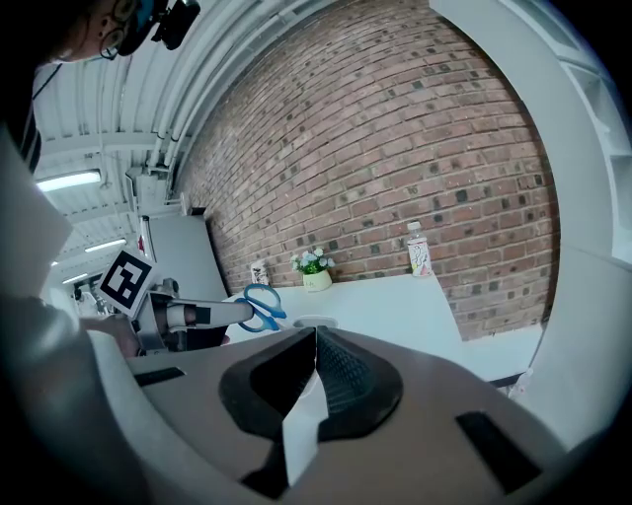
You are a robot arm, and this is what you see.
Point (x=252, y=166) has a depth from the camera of 794 mm.
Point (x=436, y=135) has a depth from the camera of 349 mm.
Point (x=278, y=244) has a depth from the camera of 823 mm.
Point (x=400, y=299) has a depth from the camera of 358 mm.
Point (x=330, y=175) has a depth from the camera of 583 mm.
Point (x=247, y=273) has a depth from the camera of 1066 mm.
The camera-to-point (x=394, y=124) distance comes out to 408 mm.
